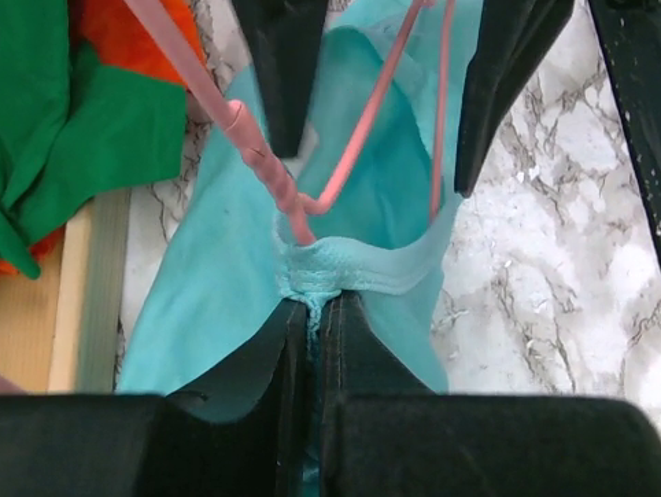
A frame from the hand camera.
- What's the depth to the spot at pixel (155, 48), in inches?
- Measured from the camera, the spot at pixel (155, 48) is 14.4 inches away.
- From the viewpoint of this shot, is the spot at pixel (486, 47) under 2.4 inches away?
- No.
- Let me check the distance from the spot at pixel (486, 47) to the spot at pixel (91, 242). In inches, please.
- The distance of the spot at pixel (486, 47) from the spot at pixel (91, 242) is about 10.7 inches.
- Say the depth of the spot at pixel (597, 199). In inches, please.
- The spot at pixel (597, 199) has a depth from the camera of 14.9 inches.
- The spot at pixel (91, 242) or the spot at pixel (530, 147): which one is farther away from the camera?
- When the spot at pixel (91, 242) and the spot at pixel (530, 147) are compared by camera distance, the farther is the spot at pixel (530, 147).
- Which is closer to where the photo was taken from, the spot at pixel (617, 267) or the spot at pixel (357, 276)?
- The spot at pixel (617, 267) and the spot at pixel (357, 276) differ in depth, and the closer of them is the spot at pixel (357, 276).
- Between the spot at pixel (155, 48) and the spot at pixel (597, 199), how far is it, in inches?
- The distance of the spot at pixel (597, 199) from the spot at pixel (155, 48) is about 12.9 inches.
